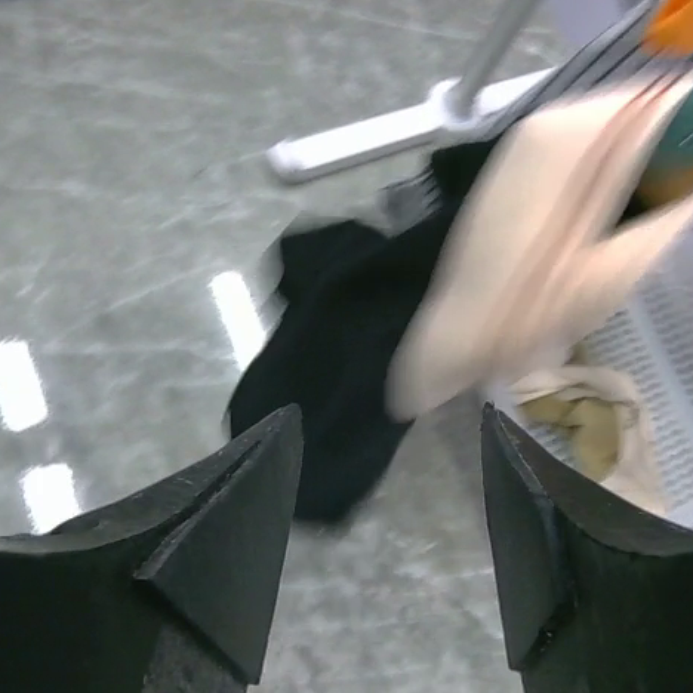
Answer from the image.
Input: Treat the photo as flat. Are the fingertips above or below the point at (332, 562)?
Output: Above.
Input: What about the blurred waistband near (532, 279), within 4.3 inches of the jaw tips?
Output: Yes.
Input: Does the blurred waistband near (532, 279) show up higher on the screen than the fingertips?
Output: Yes.
